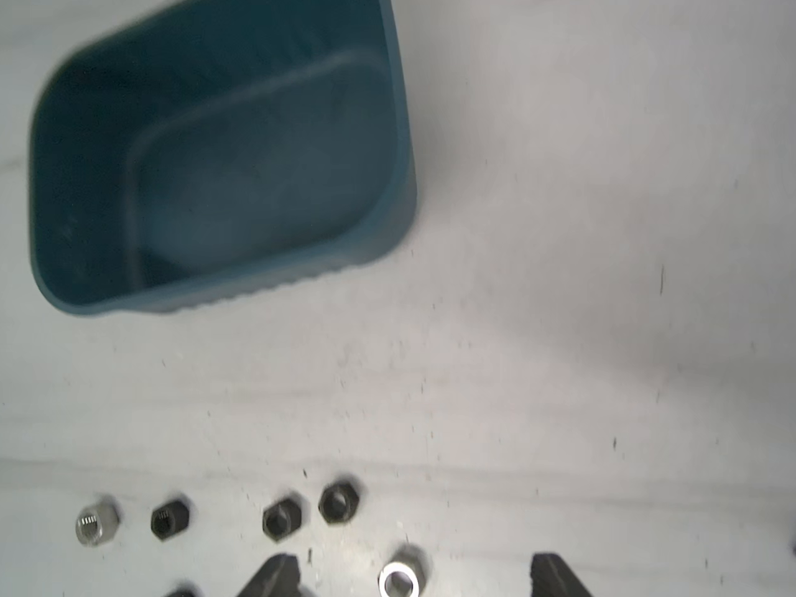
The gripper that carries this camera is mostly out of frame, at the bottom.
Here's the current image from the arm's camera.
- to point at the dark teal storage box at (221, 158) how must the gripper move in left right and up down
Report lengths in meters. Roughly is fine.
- Left by 0.15 metres, then up by 0.06 metres.
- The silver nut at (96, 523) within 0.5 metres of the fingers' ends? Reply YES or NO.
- YES.
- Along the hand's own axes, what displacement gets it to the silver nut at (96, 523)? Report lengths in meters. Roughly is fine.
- Left by 0.23 metres, then down by 0.15 metres, then forward by 0.14 metres.
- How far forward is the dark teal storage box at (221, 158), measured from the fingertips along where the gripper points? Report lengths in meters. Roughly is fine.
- 0.27 metres.
